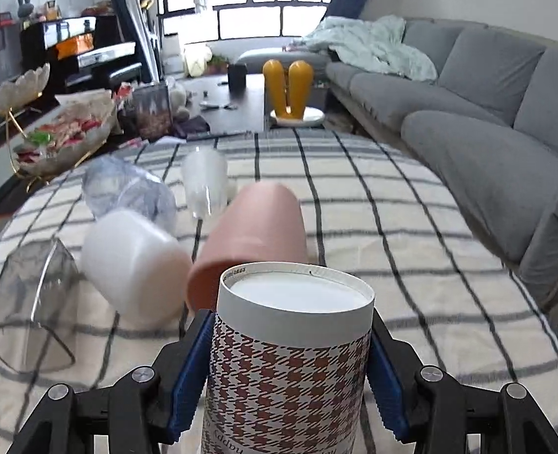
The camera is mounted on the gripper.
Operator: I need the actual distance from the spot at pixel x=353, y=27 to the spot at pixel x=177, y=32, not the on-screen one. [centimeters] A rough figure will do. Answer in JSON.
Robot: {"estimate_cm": 290}
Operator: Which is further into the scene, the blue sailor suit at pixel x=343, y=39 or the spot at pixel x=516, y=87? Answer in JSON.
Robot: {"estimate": null}
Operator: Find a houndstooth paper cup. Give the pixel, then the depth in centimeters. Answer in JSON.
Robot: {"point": [282, 392], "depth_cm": 7}
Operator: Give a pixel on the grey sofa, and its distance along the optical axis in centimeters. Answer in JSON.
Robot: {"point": [505, 105], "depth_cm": 107}
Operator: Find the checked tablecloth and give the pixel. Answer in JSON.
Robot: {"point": [381, 214]}
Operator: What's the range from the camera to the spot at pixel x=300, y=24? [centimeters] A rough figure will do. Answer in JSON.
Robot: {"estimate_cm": 380}
